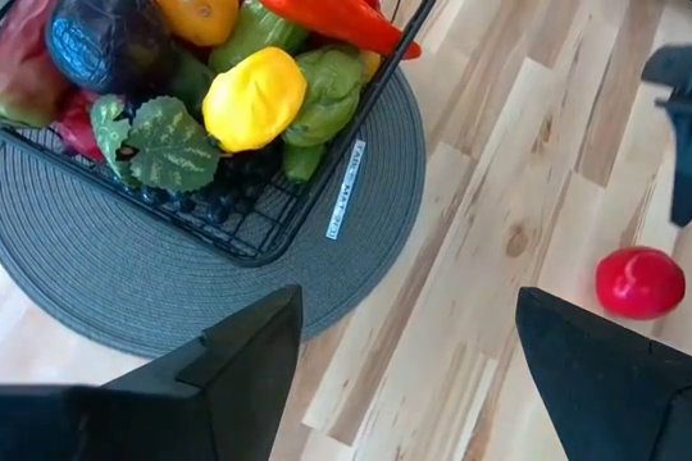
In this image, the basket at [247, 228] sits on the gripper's left.
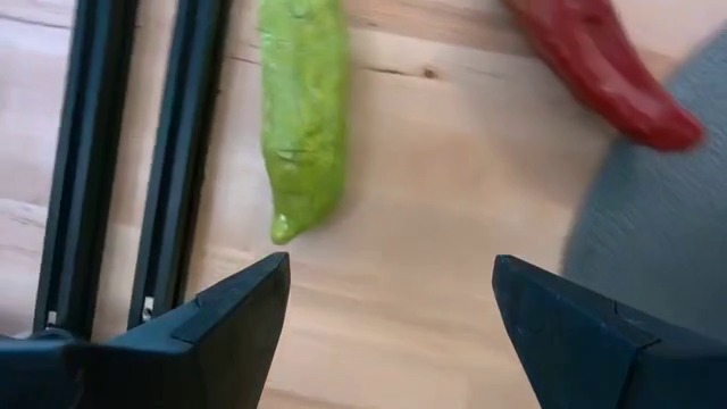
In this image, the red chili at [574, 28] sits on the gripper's right.
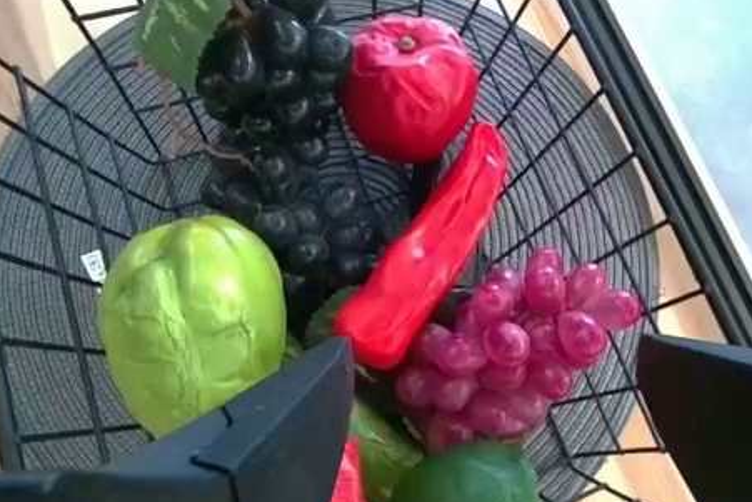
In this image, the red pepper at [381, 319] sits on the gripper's left.
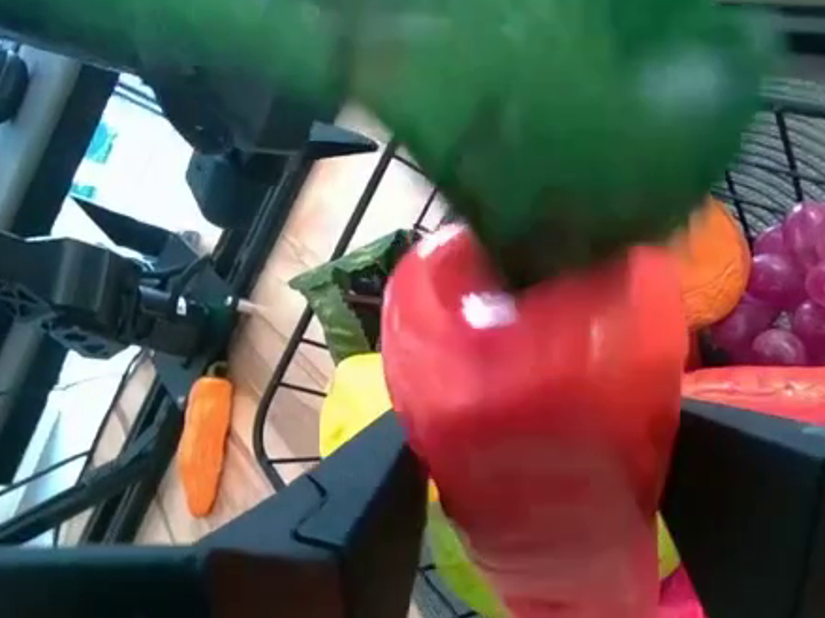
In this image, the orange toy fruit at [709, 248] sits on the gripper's right.
